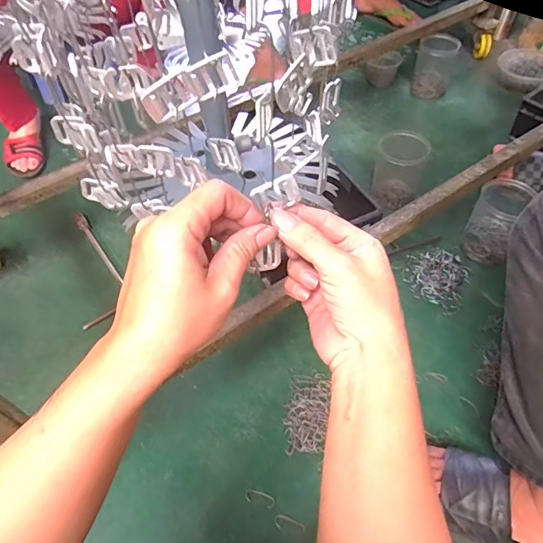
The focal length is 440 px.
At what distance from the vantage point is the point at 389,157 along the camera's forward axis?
938 millimetres

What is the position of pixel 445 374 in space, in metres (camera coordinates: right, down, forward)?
(0.292, 0.173, 0.743)

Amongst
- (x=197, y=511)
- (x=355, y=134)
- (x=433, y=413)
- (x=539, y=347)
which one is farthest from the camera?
(x=355, y=134)

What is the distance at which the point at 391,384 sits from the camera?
0.255m

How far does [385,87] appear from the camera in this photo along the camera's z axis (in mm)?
1341

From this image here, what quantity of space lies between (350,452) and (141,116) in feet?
1.232

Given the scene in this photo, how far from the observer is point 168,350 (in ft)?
0.771

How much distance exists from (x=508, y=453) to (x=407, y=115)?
0.966 metres

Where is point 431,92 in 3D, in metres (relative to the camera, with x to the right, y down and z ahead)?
(0.454, -0.508, 1.252)

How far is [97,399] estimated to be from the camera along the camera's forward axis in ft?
0.775

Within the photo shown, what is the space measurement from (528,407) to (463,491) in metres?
0.151

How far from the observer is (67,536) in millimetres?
252

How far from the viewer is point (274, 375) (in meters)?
0.739

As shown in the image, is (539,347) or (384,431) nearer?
(384,431)

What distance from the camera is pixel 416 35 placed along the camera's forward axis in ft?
4.002

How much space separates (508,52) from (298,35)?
1.348 meters

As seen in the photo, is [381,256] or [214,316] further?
[381,256]

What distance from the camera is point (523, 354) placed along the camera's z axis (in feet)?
1.651

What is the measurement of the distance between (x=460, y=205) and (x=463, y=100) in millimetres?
429

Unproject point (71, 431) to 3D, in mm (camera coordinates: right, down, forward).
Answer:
(-107, 85, 236)

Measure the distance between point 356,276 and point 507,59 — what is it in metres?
1.370

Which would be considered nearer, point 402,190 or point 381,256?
point 381,256

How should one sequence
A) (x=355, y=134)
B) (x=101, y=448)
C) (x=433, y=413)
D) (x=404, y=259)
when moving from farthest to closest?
(x=355, y=134) → (x=404, y=259) → (x=433, y=413) → (x=101, y=448)
